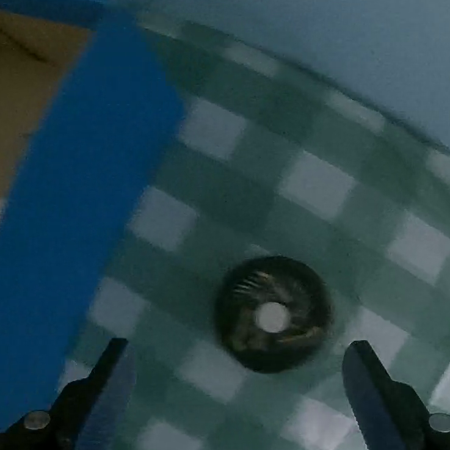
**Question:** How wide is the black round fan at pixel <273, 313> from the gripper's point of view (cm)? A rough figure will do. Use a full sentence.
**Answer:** The real width of the black round fan at pixel <273, 313> is roughly 6 centimeters.

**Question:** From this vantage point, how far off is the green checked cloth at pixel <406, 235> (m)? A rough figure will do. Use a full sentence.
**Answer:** The distance between the lens and the green checked cloth at pixel <406, 235> is 0.20 meters.

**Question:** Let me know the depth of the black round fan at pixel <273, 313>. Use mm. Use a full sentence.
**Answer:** Measured from the camera, the black round fan at pixel <273, 313> is 179 millimeters away.

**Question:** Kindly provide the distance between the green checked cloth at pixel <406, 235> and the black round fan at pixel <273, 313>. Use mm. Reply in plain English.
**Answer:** Straight-line distance, the green checked cloth at pixel <406, 235> to the black round fan at pixel <273, 313>: 90 millimeters.

